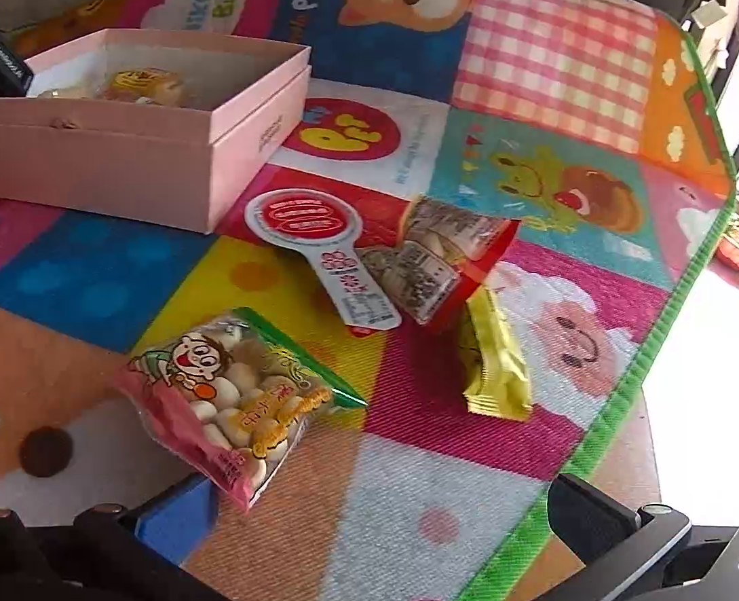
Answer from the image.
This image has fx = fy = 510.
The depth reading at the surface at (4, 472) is 13.3 cm.
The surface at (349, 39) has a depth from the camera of 46.7 cm.
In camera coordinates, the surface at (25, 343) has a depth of 17.9 cm.
